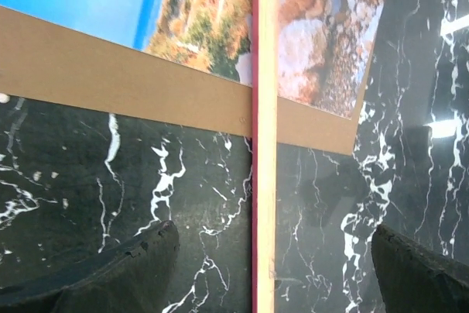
Q: What's the forward offset of the brown backing board located at x=29, y=58 from the fingertips along the tool axis? A rough figure will do.
A: 14cm
Q: Estimate the left/right move needed to align the gripper with the brown backing board located at x=29, y=58. A rough figure will do.
A: 18cm left
